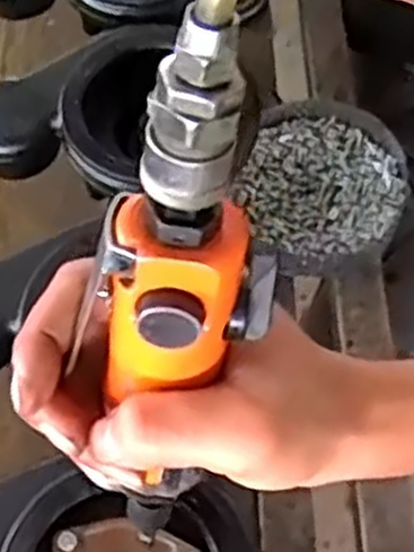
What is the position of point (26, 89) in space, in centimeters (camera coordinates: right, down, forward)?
(-11.0, -11.3, 52.3)

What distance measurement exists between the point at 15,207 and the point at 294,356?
0.441 metres

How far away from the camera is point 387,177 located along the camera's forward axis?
0.663 metres

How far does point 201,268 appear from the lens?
229 millimetres

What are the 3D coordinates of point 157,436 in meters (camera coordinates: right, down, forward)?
(-0.015, 0.047, 0.259)

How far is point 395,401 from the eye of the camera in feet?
1.006

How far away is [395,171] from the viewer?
26.13 inches

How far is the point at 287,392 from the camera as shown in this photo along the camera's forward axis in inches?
11.00

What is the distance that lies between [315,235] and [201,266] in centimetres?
43.9

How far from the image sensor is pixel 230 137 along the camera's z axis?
0.661 feet

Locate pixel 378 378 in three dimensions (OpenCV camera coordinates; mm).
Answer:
(60, 36, 308)

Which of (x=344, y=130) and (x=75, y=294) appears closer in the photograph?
(x=75, y=294)

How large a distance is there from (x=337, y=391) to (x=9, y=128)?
28.8 cm

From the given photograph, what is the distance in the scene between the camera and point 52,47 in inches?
29.79

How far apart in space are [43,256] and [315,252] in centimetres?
24.7

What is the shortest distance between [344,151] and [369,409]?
0.414 meters

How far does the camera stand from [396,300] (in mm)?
746

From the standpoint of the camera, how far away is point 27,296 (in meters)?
0.455

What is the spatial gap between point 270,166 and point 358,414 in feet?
1.335
